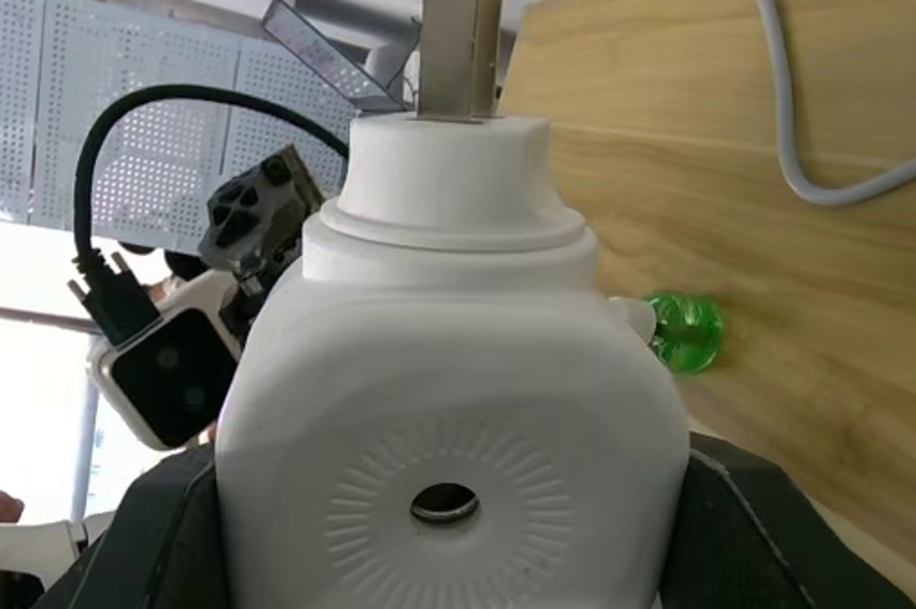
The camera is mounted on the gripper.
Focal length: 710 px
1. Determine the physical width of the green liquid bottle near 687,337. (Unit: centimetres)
Around 3.8 cm across.
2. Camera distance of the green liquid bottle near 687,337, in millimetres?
Looks like 387 mm.
